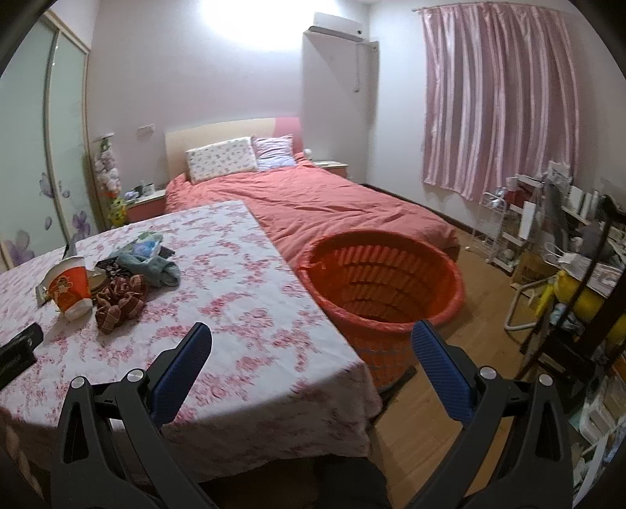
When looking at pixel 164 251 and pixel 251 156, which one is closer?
pixel 164 251

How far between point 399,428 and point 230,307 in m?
0.85

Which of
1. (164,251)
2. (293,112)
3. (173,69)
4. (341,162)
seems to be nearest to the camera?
(164,251)

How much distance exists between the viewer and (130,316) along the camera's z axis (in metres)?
0.24

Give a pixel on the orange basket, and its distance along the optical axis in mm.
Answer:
[385,274], 515 mm

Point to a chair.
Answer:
(590,291)

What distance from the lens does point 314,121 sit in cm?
257.4

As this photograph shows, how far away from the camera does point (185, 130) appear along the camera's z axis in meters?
1.90

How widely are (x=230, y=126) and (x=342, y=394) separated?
8.275 ft

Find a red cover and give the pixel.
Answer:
[333,203]

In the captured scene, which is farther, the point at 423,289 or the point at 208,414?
the point at 423,289

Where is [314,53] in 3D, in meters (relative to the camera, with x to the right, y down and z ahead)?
(0.019, -2.400, 2.141)

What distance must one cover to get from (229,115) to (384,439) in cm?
278.9

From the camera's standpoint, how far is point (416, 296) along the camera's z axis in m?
0.47

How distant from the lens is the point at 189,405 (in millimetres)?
166

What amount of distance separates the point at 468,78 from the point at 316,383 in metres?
2.72

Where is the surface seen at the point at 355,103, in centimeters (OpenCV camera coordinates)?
(55.6, -200.2, 269.8)

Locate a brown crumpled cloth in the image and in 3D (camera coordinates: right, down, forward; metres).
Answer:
(119, 301), at (-0.257, 0.061, 0.240)

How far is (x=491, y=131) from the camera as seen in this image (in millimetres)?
1568

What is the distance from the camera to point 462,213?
2209mm

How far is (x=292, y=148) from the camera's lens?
247.0 cm

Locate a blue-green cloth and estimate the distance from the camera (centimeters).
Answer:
(157, 266), 30.2 centimeters
